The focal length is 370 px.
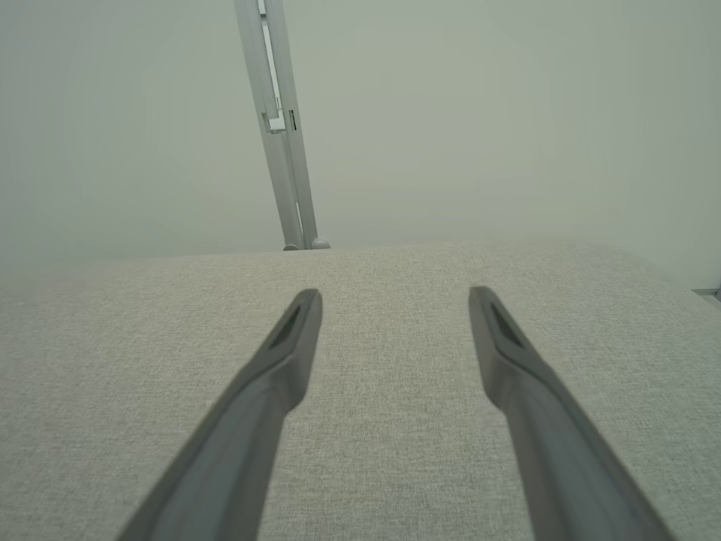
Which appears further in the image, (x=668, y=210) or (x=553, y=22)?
(x=668, y=210)

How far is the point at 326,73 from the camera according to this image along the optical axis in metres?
0.592

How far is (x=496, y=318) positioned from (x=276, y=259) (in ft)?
1.219

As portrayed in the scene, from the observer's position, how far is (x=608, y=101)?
60.1 centimetres

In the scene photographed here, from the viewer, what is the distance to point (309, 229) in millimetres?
737

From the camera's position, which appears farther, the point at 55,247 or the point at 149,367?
the point at 55,247

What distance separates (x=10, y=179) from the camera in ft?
2.209

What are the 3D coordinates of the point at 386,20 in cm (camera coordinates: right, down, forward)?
(4.0, -38.1, 55.2)

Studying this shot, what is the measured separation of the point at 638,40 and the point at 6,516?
0.898m

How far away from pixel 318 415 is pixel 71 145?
0.693 meters

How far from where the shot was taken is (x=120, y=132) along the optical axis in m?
0.638

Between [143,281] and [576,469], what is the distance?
450 millimetres

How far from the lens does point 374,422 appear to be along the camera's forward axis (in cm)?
23.7

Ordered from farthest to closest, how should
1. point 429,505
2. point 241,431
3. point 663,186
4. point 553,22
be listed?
point 663,186 → point 553,22 → point 429,505 → point 241,431

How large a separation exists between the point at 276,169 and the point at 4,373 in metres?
0.479

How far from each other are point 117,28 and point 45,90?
0.546 ft

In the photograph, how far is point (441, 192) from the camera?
2.256 ft

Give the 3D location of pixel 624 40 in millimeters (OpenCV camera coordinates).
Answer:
(427, -373, 555)

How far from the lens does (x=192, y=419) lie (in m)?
0.249

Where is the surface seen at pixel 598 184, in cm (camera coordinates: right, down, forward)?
(45.6, -16.5, 67.5)

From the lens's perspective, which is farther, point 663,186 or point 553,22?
point 663,186

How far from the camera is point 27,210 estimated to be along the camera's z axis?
27.74 inches

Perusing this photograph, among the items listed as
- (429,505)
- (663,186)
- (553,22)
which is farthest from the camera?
(663,186)
